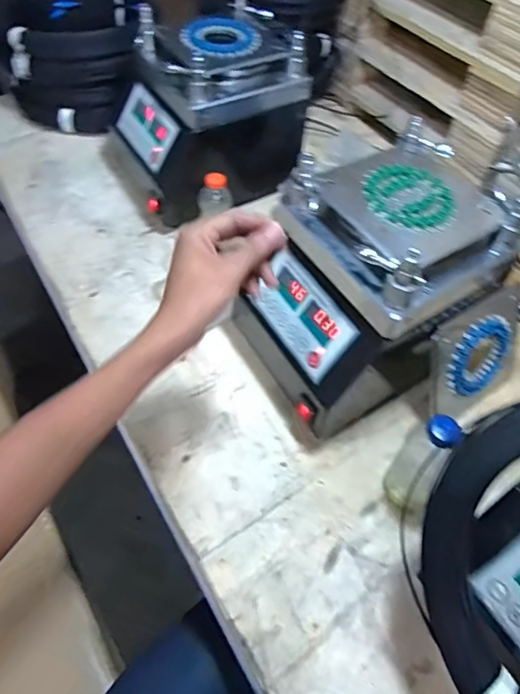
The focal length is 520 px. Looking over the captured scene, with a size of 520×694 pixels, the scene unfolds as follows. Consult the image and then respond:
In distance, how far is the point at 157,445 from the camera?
70.1 centimetres

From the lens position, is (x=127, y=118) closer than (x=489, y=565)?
No

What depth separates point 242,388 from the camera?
744 millimetres

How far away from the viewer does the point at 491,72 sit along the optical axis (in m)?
0.94

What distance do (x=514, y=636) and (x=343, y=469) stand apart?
0.826 ft

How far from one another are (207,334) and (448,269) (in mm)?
371

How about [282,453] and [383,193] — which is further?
[282,453]

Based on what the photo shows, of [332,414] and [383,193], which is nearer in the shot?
[383,193]

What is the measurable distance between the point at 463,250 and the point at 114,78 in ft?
2.75

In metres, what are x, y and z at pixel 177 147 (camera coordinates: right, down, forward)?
(-0.130, -0.316, 0.792)

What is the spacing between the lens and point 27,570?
2.341 ft

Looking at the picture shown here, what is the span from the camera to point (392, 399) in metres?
0.74

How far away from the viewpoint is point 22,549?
72.6 centimetres

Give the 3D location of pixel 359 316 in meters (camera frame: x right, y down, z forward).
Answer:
(0.111, -0.035, 0.571)

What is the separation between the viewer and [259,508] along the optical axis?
0.66m

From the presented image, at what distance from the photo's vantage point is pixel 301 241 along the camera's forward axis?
0.61 meters

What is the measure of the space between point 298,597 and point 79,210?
71.1 cm

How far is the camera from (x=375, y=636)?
59.1 centimetres

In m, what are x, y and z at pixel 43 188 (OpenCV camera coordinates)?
(-0.404, -0.301, 0.965)

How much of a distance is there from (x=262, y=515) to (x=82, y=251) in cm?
51.5

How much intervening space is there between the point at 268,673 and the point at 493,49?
41.53 inches

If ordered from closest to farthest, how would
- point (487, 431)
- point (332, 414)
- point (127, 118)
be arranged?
point (487, 431) → point (332, 414) → point (127, 118)

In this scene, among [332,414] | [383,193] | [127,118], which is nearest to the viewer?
[383,193]
